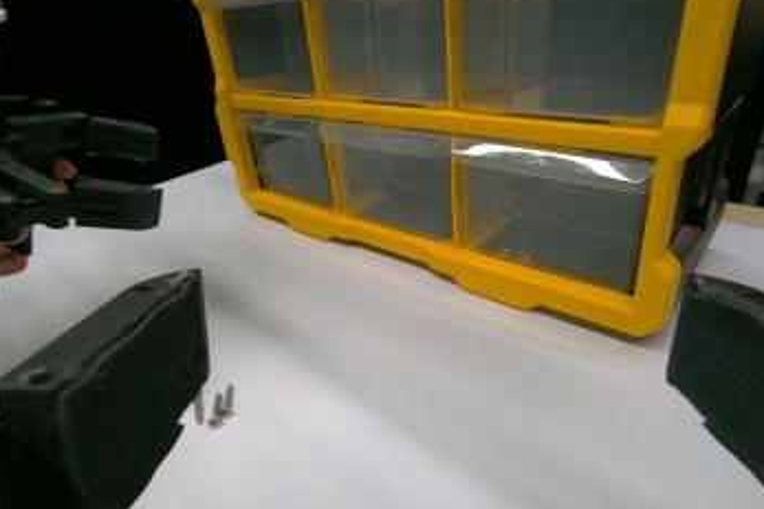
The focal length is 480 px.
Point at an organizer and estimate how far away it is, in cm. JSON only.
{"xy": [538, 283], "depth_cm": 29.0}
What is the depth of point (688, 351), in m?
0.09
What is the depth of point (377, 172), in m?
0.36
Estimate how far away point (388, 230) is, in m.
0.38
